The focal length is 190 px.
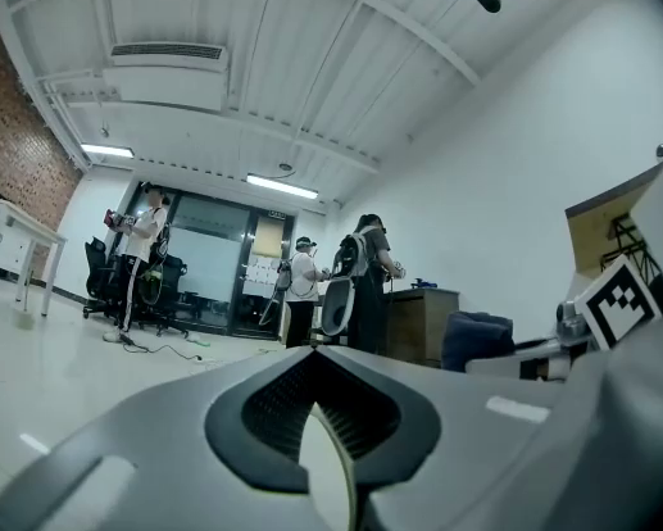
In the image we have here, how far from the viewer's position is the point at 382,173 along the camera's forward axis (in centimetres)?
275.9

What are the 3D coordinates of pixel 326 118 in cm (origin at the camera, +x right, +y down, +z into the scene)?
(-2.4, -194.9, 217.6)

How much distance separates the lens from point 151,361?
3.126ft

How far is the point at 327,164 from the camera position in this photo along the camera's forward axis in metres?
2.98

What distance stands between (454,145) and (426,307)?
1.69 m

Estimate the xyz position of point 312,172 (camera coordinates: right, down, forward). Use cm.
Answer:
(-31.6, -164.4, 317.4)

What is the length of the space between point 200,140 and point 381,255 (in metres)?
3.21

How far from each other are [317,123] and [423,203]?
1.75 meters

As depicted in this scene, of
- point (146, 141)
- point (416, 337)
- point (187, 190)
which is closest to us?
point (416, 337)

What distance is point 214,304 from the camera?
306.5cm

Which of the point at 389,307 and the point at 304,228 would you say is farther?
the point at 304,228

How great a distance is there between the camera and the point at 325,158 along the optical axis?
2.85 meters

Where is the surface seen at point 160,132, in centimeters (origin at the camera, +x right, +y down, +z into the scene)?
(-265.0, -210.2, 195.4)

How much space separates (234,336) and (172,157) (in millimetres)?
3482

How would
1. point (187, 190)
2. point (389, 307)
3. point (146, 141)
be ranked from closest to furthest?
1. point (389, 307)
2. point (146, 141)
3. point (187, 190)

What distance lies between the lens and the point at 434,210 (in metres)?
1.88

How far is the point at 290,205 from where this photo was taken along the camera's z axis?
3847mm

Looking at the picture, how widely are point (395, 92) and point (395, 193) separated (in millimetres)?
1251

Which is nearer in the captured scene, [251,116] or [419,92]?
[419,92]

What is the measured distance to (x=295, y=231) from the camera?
3.85m

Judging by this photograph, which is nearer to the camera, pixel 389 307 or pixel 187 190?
pixel 389 307

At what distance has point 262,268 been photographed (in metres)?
3.59

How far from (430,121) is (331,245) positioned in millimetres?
2631
